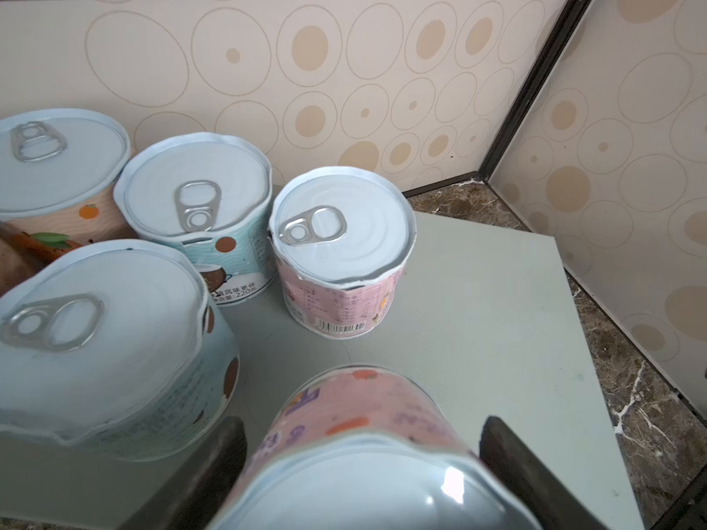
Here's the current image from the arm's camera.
foreground pick, the counter @ <492, 298> vs the point at <170, 441>: point at <170, 441>
z offset the point at <671, 51> from the point at <629, 504> (mm): 340
the point at <543, 444> camera depth (mm): 161
the point at <695, 46> camera range (mm): 464
